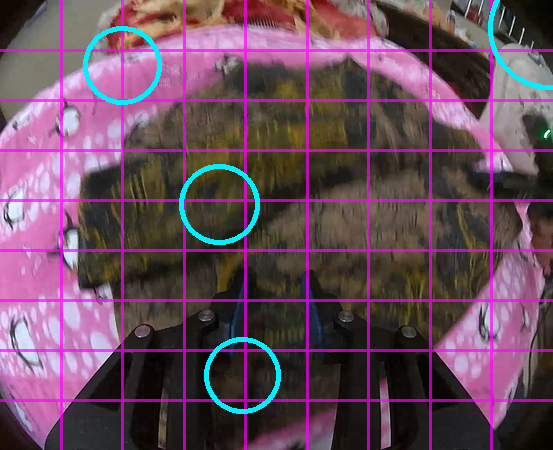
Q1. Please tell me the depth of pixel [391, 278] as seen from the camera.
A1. 11.7 cm

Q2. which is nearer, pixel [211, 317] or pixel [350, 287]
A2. pixel [211, 317]

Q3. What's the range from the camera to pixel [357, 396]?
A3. 4.2 cm

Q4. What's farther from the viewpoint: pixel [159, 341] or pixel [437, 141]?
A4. pixel [437, 141]

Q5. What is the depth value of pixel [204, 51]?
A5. 16.6 cm

